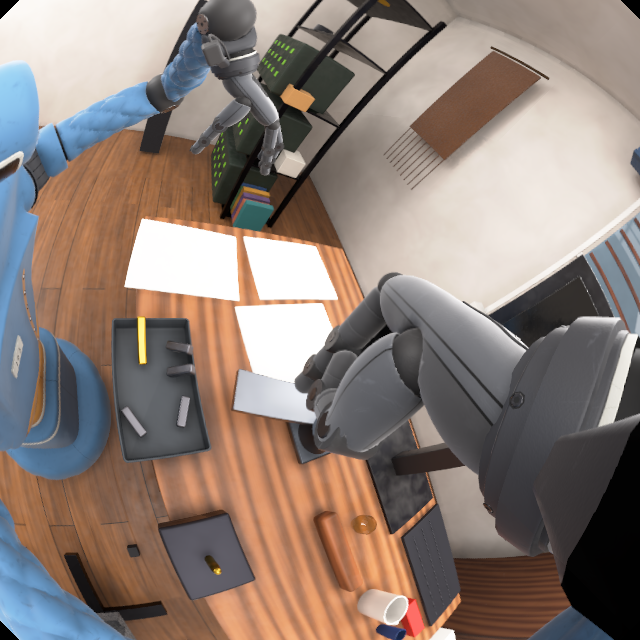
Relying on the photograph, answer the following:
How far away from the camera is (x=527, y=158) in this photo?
111.7 cm

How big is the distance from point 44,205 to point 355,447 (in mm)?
2077

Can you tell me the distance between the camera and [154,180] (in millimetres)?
1521

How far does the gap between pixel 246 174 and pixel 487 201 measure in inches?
62.73

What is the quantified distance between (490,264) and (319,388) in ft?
5.714

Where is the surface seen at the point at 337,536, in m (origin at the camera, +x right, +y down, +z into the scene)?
(0.036, 0.450, 0.421)

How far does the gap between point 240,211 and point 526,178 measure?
190.5 centimetres

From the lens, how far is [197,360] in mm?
498

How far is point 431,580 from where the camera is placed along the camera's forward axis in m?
0.476

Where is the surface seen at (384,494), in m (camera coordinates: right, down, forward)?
(0.168, 0.456, 0.574)

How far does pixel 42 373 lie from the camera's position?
41.3 centimetres

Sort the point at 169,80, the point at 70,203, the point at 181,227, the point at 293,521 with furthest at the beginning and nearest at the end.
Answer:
1. the point at 70,203
2. the point at 181,227
3. the point at 293,521
4. the point at 169,80

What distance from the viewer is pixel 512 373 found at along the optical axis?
0.052 meters

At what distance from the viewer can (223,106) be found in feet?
5.886

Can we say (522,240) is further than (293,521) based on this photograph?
Yes

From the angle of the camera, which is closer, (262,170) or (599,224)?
(262,170)

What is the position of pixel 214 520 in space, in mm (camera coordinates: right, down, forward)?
(-175, 333, 327)

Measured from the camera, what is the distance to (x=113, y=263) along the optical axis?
1.118 m

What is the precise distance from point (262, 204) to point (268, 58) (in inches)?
44.52

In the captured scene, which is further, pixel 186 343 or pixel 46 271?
pixel 46 271

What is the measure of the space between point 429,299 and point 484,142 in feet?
6.895

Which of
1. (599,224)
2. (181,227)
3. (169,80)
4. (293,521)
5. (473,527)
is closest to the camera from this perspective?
(169,80)

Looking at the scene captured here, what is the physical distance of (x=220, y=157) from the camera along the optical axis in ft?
5.418
